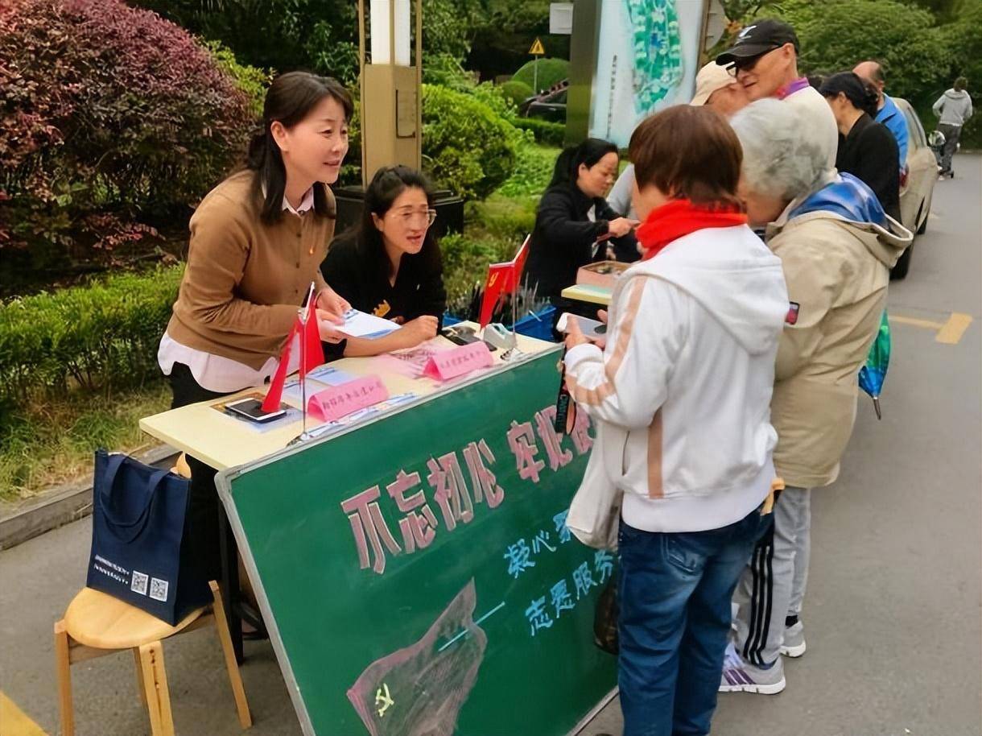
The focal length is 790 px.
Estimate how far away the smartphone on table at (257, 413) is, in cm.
214.8
